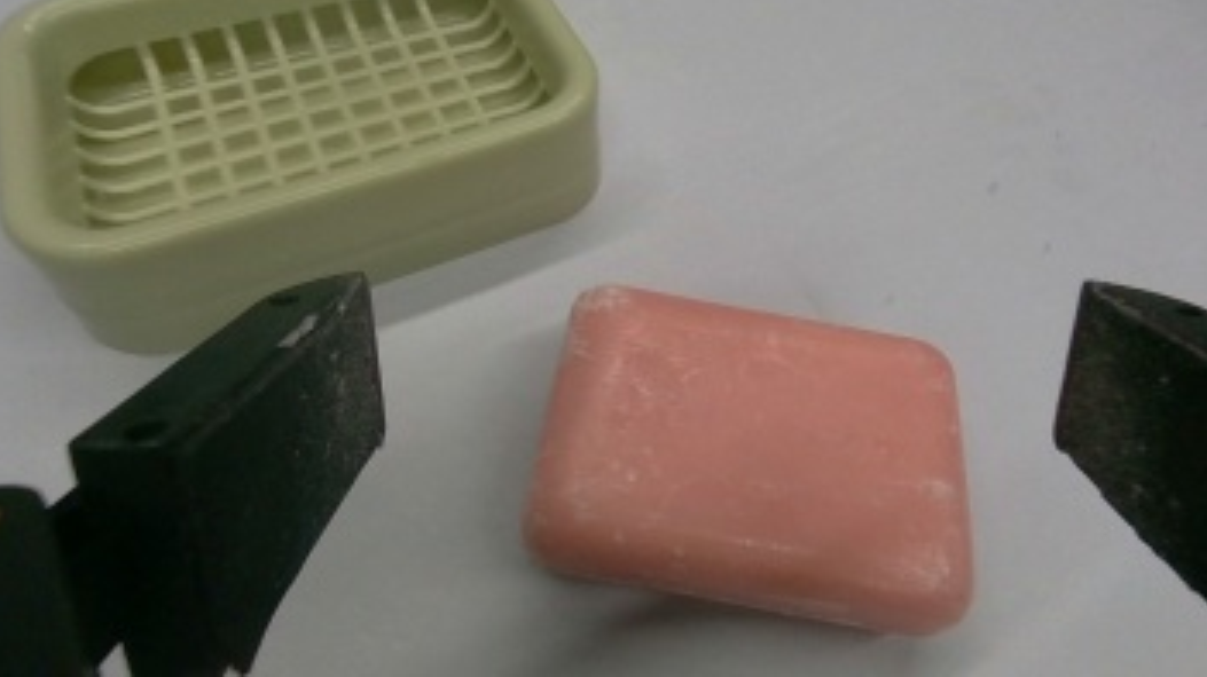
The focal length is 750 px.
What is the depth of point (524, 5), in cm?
18.7
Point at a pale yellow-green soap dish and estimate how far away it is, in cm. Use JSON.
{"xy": [290, 118], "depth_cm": 17.7}
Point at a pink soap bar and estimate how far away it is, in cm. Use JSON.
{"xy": [751, 479], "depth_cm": 12.5}
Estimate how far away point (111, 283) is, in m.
0.139
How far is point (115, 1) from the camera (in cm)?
17.3
